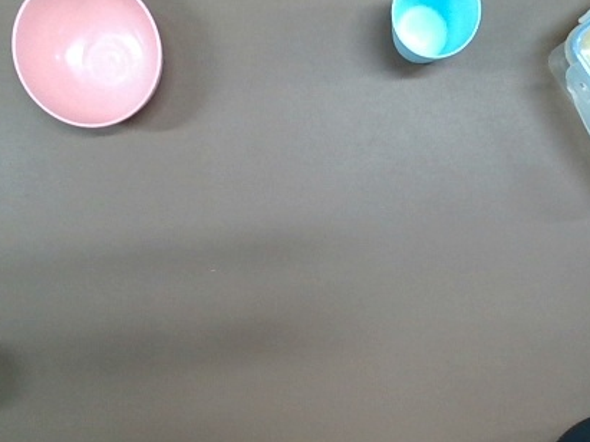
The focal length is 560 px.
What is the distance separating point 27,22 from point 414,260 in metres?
0.42

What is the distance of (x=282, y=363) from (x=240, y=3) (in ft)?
1.21

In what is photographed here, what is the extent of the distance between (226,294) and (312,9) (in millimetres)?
299

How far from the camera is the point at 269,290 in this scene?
58.6 centimetres

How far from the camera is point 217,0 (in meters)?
0.56

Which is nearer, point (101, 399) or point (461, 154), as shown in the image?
point (461, 154)

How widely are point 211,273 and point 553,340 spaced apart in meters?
0.37

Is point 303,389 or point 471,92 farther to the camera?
point 303,389

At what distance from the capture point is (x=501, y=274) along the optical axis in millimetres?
569

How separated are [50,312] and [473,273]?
449 mm

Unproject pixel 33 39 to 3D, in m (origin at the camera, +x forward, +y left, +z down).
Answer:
(0.533, 0.235, -0.163)

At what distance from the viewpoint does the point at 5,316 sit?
60.6cm

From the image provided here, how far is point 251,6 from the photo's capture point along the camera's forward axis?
55.8 cm

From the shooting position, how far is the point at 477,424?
588 mm

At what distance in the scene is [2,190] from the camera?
0.59m

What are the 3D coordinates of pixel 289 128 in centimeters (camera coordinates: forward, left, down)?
(56.7, 0.5, -9.2)

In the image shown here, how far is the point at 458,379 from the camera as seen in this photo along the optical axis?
584 millimetres

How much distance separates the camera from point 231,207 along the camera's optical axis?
1.899 ft

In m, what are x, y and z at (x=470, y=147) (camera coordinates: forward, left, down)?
(0.558, -0.178, -0.075)

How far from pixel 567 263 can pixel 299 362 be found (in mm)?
305

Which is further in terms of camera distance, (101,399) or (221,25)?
(101,399)
